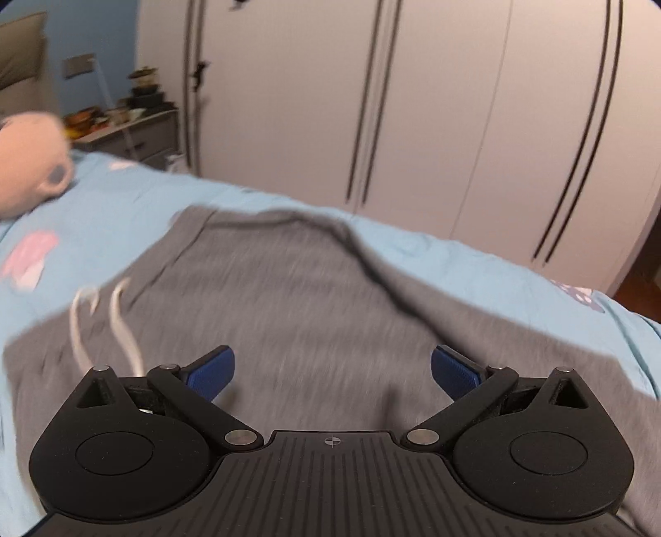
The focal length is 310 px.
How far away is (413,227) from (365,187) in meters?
0.26

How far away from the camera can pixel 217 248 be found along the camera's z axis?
1.049 ft

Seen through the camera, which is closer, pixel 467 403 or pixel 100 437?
pixel 100 437

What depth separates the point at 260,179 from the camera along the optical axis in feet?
4.59

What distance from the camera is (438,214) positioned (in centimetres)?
120.1

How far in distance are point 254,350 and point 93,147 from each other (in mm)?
1230

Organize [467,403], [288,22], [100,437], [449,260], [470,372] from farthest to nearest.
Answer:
[288,22] → [449,260] → [470,372] → [467,403] → [100,437]

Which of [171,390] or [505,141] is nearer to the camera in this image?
[171,390]

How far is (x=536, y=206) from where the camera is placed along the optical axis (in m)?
1.03

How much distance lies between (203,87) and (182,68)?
181 mm

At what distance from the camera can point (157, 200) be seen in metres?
0.47

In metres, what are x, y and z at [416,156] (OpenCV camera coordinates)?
(0.323, -0.460, 1.103)

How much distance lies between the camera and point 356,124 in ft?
3.64

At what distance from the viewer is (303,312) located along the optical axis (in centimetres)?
28.2

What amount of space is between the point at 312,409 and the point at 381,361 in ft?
0.23

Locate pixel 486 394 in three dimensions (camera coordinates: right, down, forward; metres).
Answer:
(0.044, 0.034, 0.076)

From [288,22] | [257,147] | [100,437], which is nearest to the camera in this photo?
[100,437]

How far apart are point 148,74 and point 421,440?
5.635ft

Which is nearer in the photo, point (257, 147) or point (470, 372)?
point (470, 372)

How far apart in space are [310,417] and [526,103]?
1.21 meters

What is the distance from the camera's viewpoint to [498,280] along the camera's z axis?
0.40 metres

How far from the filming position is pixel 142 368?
0.678 feet

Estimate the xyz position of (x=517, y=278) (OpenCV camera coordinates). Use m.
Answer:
(0.281, 0.005, 0.411)
